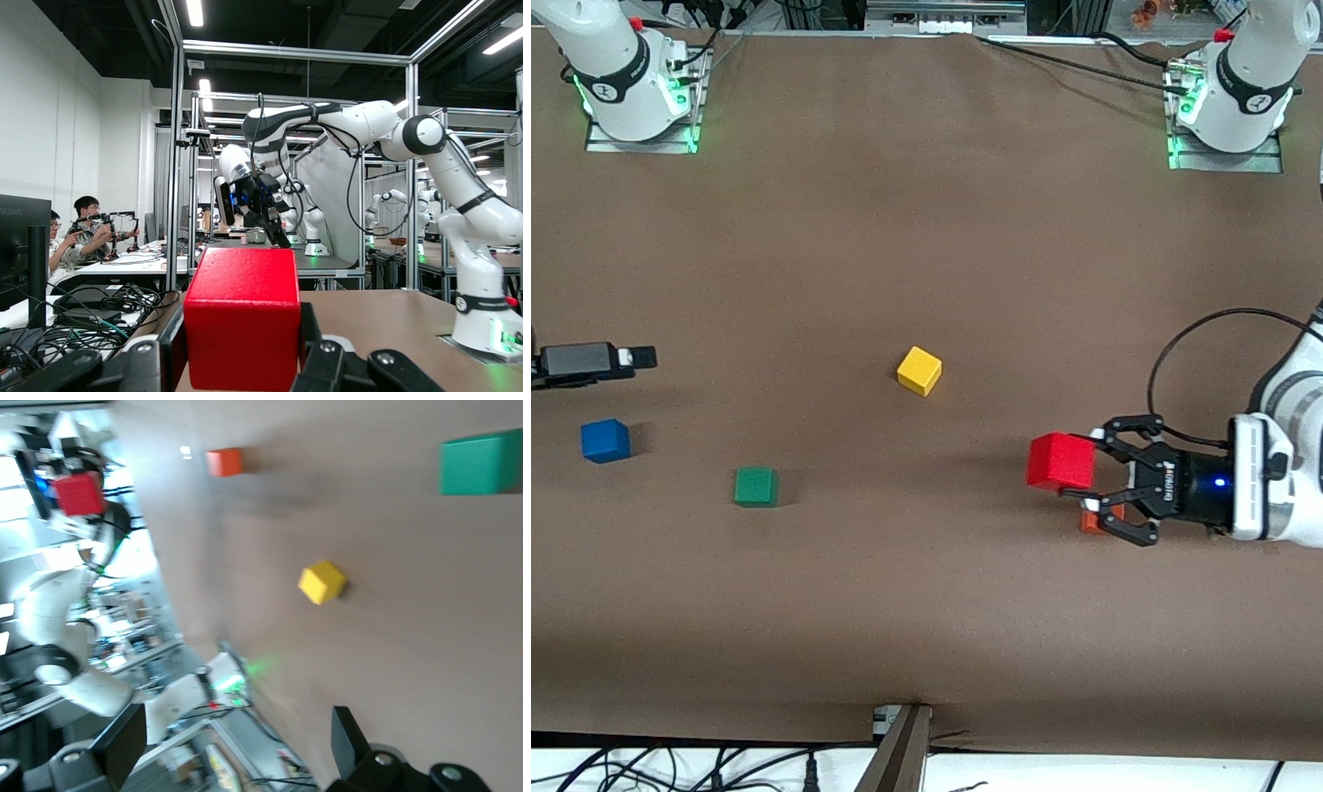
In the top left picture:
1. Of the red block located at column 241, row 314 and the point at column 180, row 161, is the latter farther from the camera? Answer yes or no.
Yes
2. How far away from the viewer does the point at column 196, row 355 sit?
Approximately 13.2 cm
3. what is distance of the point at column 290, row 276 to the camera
Approximately 14.3 cm
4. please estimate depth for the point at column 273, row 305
Approximately 12.5 cm
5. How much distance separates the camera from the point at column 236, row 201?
Approximately 72.7 cm
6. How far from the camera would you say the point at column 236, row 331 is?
Approximately 12.7 cm
